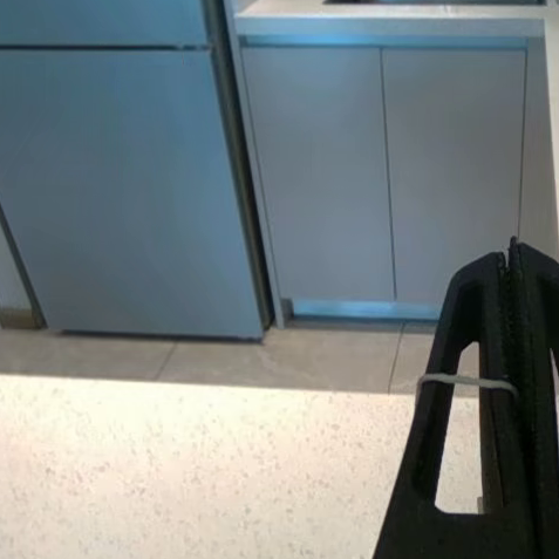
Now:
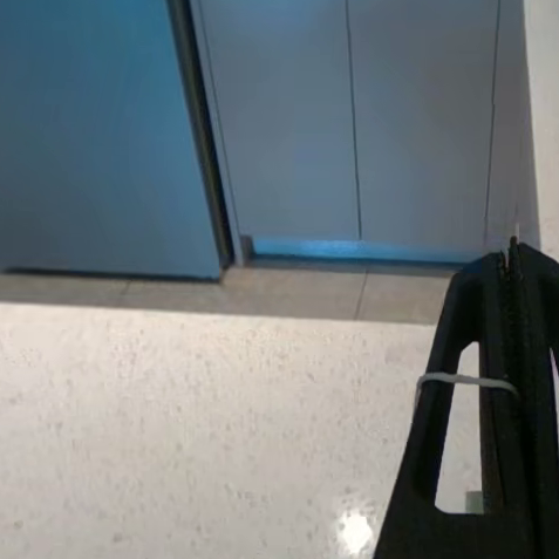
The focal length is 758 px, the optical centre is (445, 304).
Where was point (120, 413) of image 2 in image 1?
[194, 479]
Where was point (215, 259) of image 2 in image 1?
[256, 321]
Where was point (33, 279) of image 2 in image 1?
[86, 341]
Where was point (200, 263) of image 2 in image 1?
[243, 324]
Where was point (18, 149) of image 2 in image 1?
[76, 220]
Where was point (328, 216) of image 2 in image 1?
[365, 279]
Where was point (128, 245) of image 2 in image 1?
[176, 308]
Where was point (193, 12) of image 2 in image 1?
[241, 93]
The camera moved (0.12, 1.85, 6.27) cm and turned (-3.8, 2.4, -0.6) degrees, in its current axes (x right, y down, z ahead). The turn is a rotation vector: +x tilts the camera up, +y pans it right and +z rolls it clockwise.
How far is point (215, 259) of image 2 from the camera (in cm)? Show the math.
Match in image 1: (256, 321)
Lens distortion: small
With the camera's turn undone = (256, 321) rotated by (3.8, -2.4, 0.6) degrees = (222, 268)
Disparity in y = 268 − 259 = 9 px, too small to triangulate
Depth ≈ 167.2 cm
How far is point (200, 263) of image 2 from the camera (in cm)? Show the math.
Match in image 1: (243, 324)
Lens distortion: small
With the camera's turn undone = (243, 324) rotated by (3.8, -2.4, 0.6) degrees = (209, 271)
Disparity in x = 209 − 200 = 9 px, too small to triangulate
Depth ≈ 167.7 cm
